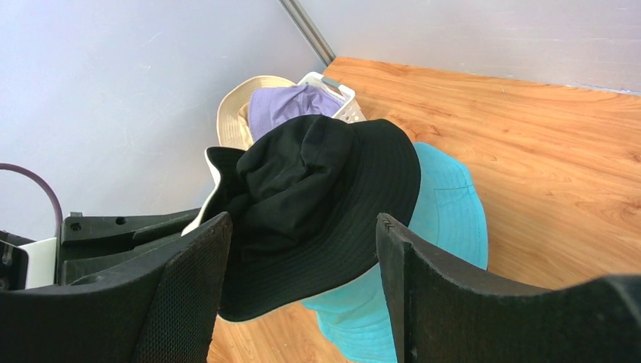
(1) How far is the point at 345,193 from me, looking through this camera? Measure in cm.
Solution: Around 23.8 cm.
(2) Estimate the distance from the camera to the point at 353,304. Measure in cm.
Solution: The depth is 29.1 cm.
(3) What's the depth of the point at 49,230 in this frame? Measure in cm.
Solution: Roughly 74.0 cm from the viewpoint.
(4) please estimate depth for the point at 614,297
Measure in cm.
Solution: Somewhere near 3.4 cm.
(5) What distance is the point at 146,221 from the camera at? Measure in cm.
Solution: I'd say 28.1 cm.
